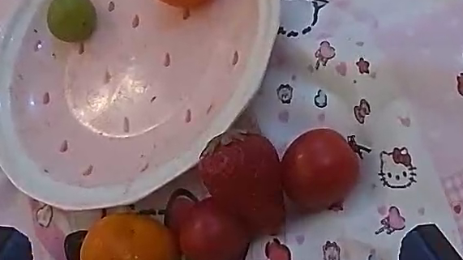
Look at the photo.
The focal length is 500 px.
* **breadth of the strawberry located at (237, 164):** 3.0 centimeters
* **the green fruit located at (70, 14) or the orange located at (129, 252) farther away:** the green fruit
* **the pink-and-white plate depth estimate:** 28.7 centimeters
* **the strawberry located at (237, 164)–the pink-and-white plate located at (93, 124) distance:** 12.2 centimeters
